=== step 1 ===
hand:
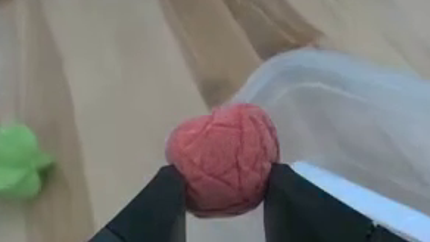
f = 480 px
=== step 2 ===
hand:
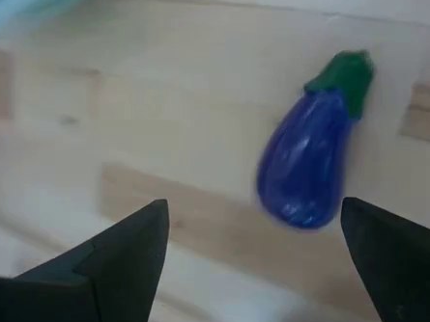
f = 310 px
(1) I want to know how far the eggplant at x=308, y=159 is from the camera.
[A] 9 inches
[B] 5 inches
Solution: [B]
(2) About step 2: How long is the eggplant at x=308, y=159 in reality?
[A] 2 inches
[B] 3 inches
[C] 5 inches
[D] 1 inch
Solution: [B]
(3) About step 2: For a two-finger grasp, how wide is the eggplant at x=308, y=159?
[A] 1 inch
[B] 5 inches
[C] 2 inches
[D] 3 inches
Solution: [A]
